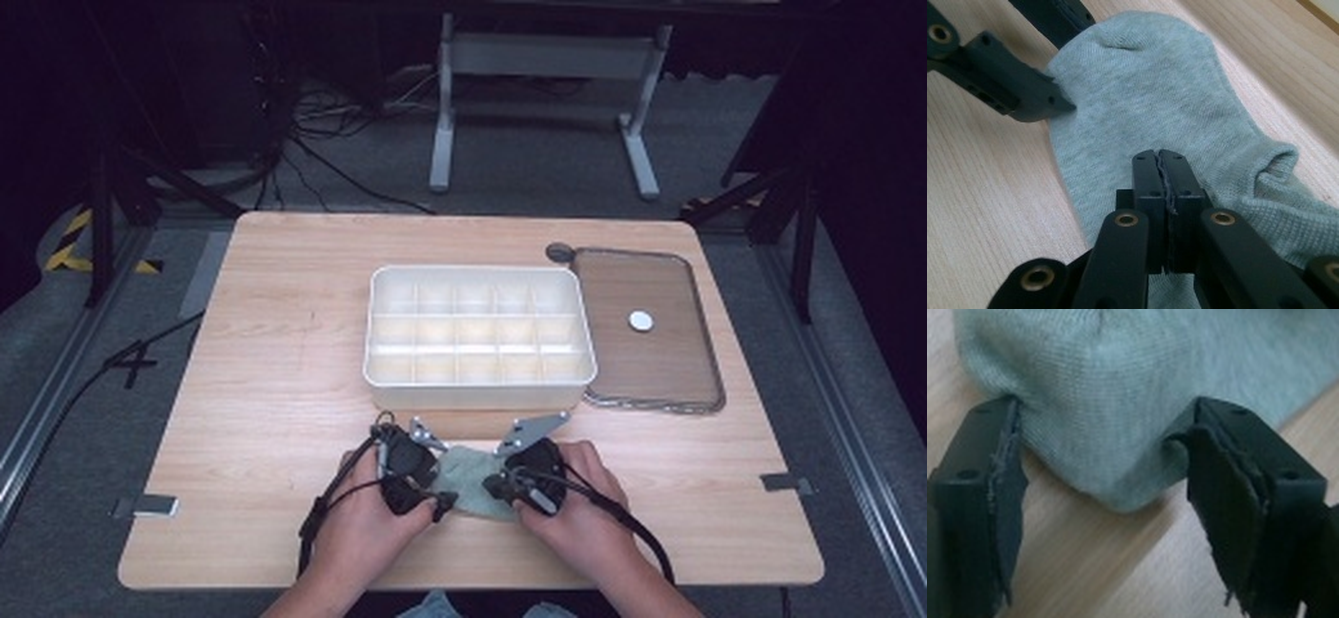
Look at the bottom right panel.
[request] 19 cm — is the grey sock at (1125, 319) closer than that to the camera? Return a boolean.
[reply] True
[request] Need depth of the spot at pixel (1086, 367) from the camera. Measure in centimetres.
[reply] Seen from the camera, the spot at pixel (1086, 367) lies at a depth of 8.1 cm.
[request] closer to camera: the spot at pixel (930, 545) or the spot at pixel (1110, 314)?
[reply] Between the spot at pixel (930, 545) and the spot at pixel (1110, 314), the one closer to the camera is the spot at pixel (930, 545).
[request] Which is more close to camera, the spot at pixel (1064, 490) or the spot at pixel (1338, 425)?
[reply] Between the spot at pixel (1064, 490) and the spot at pixel (1338, 425), the one closer to the camera is the spot at pixel (1064, 490).
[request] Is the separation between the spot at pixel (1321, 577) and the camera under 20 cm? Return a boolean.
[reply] True
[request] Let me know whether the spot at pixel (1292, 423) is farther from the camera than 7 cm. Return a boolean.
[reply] True
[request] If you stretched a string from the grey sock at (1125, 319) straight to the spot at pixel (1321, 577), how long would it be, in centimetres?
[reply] From the grey sock at (1125, 319) to the spot at pixel (1321, 577) it is 5.0 cm.
